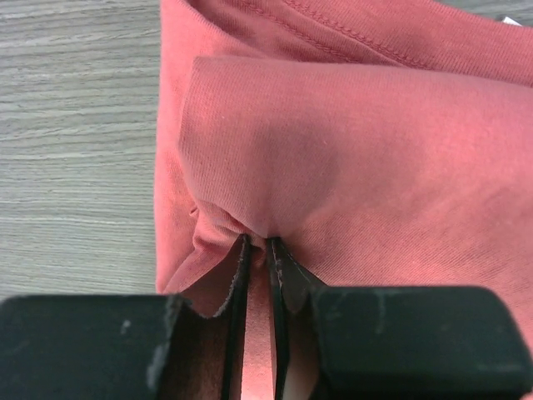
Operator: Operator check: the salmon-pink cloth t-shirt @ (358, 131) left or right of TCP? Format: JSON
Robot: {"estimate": "right"}
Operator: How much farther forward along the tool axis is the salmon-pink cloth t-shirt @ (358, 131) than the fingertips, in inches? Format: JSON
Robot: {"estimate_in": 0.4}
